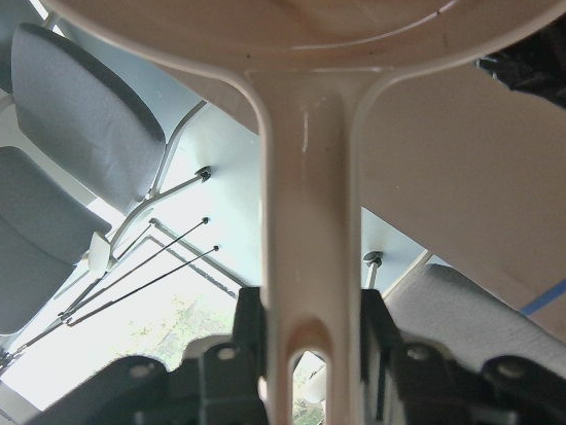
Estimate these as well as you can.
Seen from the camera, the spot at (64, 64) lies further off than the spot at (390, 417) by about 119.4 cm.
The distance between the lens and the spot at (463, 138) is 37.2 cm.
Looking through the camera, the spot at (76, 9) is about 13.4 cm away.
From where the picture was taken, the spot at (90, 26) is about 13.3 cm away.
Weighing the spot at (526, 370) against the spot at (411, 21) for camera distance, the nearer is the spot at (526, 370).
A string stretched from the spot at (76, 9) to the spot at (411, 21) would measure 10.7 cm.
